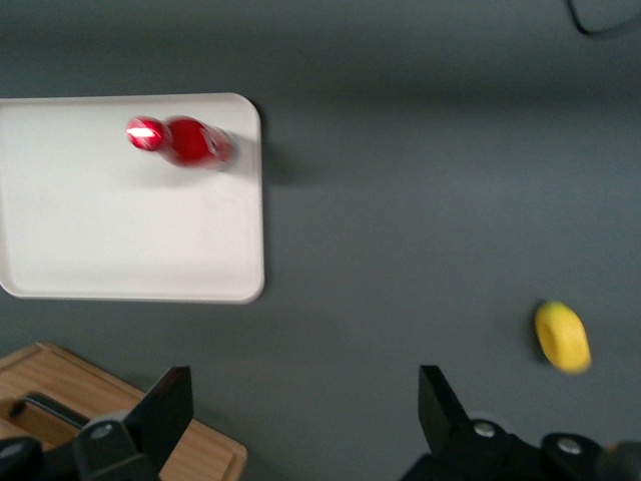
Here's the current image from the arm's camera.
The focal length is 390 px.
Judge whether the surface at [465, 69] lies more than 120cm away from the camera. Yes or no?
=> No.
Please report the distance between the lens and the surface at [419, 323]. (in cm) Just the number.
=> 51.7
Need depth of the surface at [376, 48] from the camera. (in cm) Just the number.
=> 47.0
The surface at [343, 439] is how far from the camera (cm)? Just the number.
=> 54.6
